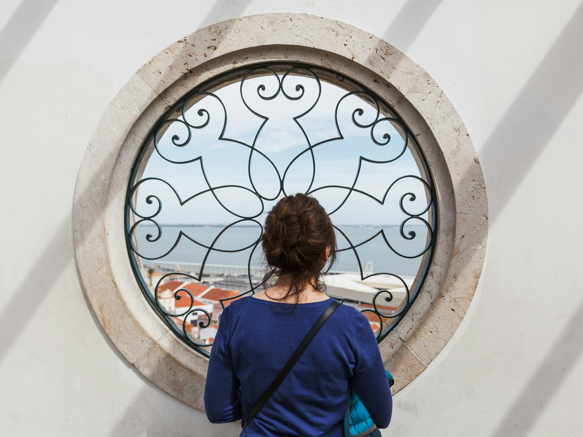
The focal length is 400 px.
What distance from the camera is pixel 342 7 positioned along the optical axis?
2.09 metres

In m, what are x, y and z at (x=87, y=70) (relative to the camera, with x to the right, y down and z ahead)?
(-1.07, -0.78, 2.10)

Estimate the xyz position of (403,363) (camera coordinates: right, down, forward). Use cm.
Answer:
(56, 73, 204)

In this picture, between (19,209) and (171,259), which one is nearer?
(19,209)

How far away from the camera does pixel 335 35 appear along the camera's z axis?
81.0 inches

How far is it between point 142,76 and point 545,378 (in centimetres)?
257

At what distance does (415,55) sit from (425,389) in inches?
67.3

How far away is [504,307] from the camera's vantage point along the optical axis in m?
2.07

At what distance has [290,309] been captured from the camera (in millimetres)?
1242

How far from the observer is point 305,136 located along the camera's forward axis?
83.8 inches

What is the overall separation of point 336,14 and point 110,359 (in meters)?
2.14

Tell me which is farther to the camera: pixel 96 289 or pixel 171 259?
pixel 171 259

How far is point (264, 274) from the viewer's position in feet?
4.71

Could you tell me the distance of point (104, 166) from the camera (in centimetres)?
208

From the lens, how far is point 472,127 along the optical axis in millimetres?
2083

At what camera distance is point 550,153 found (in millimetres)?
2078

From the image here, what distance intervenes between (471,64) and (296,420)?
6.16ft

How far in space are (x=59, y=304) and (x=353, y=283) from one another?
10.6 metres

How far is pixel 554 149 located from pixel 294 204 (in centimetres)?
160

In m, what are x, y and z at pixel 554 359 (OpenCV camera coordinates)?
(1.33, 0.72, 2.07)
